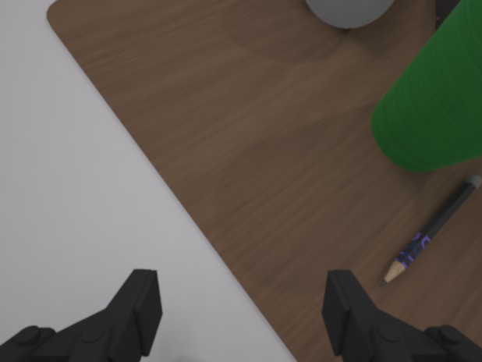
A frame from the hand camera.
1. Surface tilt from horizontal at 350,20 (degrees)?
90°
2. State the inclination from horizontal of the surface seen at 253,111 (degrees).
0°
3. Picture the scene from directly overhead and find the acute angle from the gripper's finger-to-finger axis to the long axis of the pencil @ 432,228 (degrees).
39°
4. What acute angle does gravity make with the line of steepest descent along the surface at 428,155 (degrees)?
7°
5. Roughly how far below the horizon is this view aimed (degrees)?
67°
